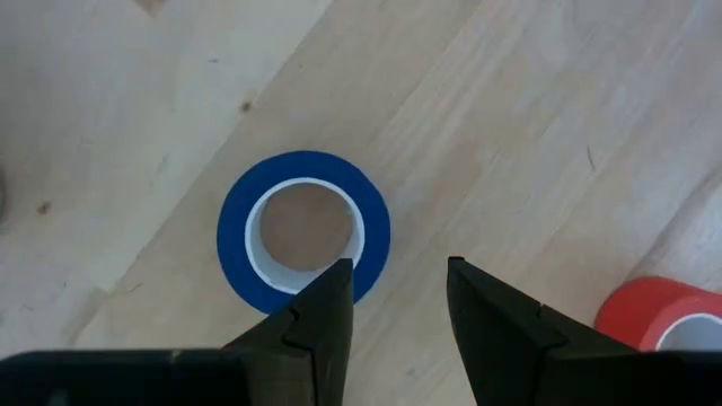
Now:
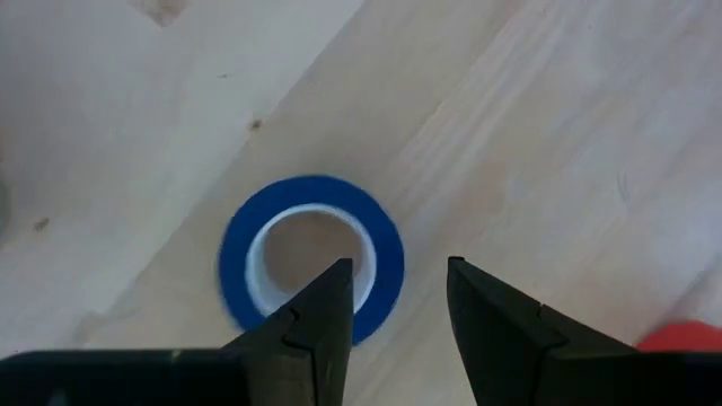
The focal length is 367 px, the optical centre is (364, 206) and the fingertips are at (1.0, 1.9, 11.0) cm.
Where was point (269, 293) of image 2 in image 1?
[265, 264]
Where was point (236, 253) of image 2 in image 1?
[233, 227]
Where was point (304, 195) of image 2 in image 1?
[295, 169]
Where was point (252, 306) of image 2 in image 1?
[250, 275]
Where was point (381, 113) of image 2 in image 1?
[364, 92]
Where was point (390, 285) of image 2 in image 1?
[378, 253]
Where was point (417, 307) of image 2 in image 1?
[405, 275]
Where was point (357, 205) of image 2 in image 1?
[344, 178]
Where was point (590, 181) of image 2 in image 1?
[560, 154]
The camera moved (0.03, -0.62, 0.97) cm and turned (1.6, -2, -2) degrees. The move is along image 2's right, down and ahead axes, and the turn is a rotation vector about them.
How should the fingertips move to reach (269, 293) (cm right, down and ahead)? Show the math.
Same point in image 1: (265, 264)
Lens distortion: small
Corrected for the turn = (265, 264) rotated by (-1.6, 2, 2) degrees = (276, 271)
Disparity in y = 271 − 293 = -22 px
Pixels from centre = 271 − 206 = 65 px
Depth = (focal length × move down − pixels from centre × move ahead) / disparity = (367 × (-0.62) − 65 × 0.97) / (-22) = (-227.54 − 63.05) / (-22) = -290.59 / (-22) = 13.2 cm
Right of the camera = (x − centre x) × depth / focal length = (269 − 364) × 13.2 / 367 = -3.4 cm
Down from the camera = (y − centre y) × depth / focal length = (293 − 206) × 13.2 / 367 = 3.1 cm
Offset = (right, down, depth) − fingertips = (-3.4, 3.1, 13.2) − (1.0, 1.9, 11.0) = (-4.4, 1.2, 2.2) cm
Between the fingers? no
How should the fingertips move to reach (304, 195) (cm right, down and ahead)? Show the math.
Same point in image 1: (295, 169)
Lens distortion: small
Corrected for the turn = (295, 169) rotated by (-1.6, 2, 2) degrees = (309, 177)
Disparity in y = 177 − 195 = -18 px
Pixels from centre = 177 − 206 = -29 px
Depth = (focal length × move down − pixels from centre × move ahead) / disparity = (367 × (-0.62) − (-29) × 0.97) / (-18) = (-227.54 − (-28.13)) / (-18) = -199.41 / (-18) = 11.1 cm
Right of the camera = (x − centre x) × depth / focal length = (304 − 364) × 11.1 / 367 = -1.8 cm
Down from the camera = (y − centre y) × depth / focal length = (195 − 206) × 11.1 / 367 = -0.3 cm
Offset = (right, down, depth) − fingertips = (-1.8, -0.3, 11.1) − (1.0, 1.9, 11.0) = (-2.8, -2.2, 0.1) cm
Between the fingers? no
